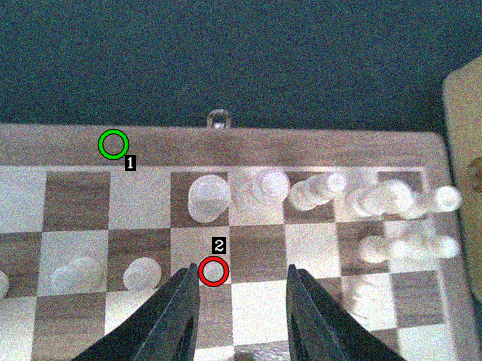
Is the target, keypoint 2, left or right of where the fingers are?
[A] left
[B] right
A
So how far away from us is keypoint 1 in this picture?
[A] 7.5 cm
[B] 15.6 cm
B
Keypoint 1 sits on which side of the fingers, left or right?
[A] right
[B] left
B
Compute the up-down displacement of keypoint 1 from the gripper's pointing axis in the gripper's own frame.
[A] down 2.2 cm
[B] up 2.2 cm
B
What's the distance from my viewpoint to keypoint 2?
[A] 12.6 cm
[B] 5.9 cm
A
